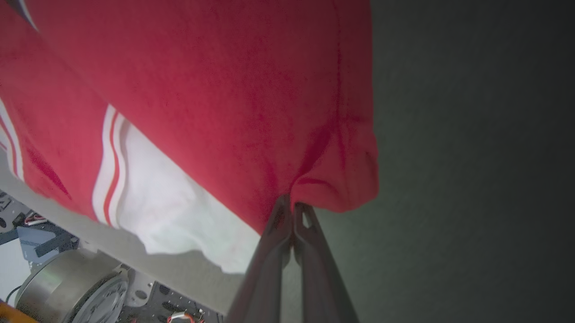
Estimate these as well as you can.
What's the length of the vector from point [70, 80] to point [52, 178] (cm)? About 7.0 cm, straight-line.
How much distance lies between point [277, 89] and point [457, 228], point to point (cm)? Somewhere around 13.8 cm.
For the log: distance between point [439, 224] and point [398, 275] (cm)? I get 4.6 cm.
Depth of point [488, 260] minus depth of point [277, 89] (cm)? 3.1 cm farther.
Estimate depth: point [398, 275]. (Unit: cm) Its depth is about 15.1 cm.
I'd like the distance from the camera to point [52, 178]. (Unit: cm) About 14.9 cm from the camera.
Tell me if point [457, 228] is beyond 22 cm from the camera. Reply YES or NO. NO
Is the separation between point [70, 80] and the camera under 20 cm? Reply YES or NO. YES
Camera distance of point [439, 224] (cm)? Point [439, 224] sits about 13.7 cm away.
